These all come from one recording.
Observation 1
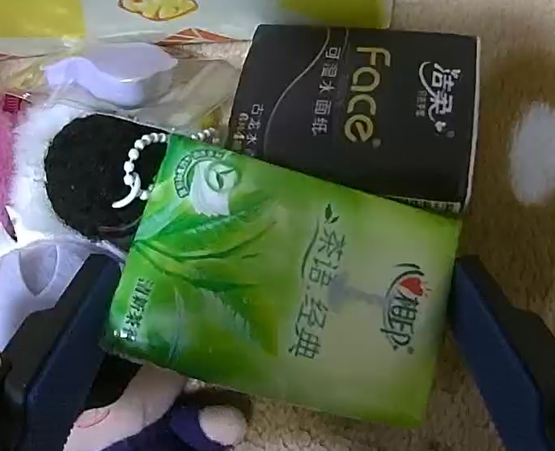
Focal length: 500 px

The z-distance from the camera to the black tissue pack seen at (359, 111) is 11.8 cm.
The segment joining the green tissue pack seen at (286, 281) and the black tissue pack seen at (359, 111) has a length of 4.5 cm.
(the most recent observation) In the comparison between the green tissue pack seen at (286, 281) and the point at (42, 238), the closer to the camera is the green tissue pack seen at (286, 281).
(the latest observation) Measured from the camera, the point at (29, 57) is 17.5 cm away.
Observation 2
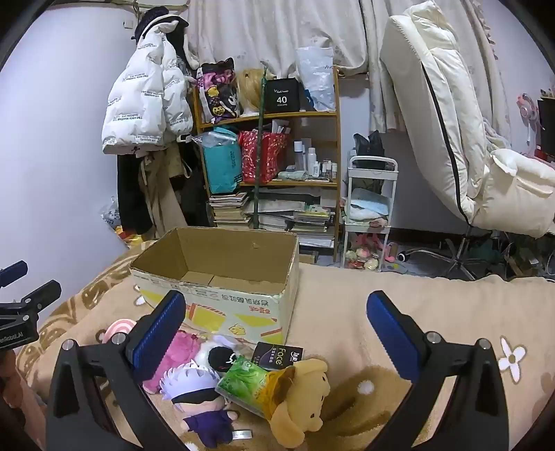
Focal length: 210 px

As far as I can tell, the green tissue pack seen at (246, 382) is 19.1 cm from the camera.
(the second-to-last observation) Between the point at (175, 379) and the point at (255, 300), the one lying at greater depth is the point at (175, 379).
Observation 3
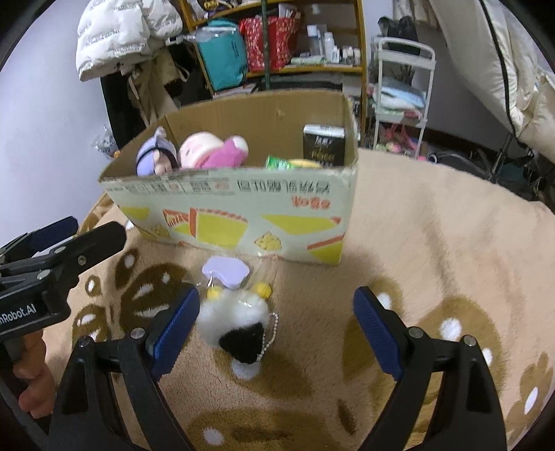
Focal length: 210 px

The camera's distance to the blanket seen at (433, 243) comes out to 18.2 cm.
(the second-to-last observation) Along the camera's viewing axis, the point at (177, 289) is 25.5 cm out.
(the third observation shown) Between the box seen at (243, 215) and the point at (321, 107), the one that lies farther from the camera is the point at (321, 107).
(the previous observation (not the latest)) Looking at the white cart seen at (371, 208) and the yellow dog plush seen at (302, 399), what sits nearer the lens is the yellow dog plush.
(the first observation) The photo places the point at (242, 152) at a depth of 12.3 cm.
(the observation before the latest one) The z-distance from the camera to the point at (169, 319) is 7.9 cm.
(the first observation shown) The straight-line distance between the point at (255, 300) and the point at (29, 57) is 14.4 cm.
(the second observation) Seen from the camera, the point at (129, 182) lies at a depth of 89.2 cm.
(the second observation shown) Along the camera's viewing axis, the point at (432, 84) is 36.6 cm out.
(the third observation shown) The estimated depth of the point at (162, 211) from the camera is 17.8 cm.
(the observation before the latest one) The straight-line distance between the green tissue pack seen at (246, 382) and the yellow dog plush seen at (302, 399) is 6.6 cm.
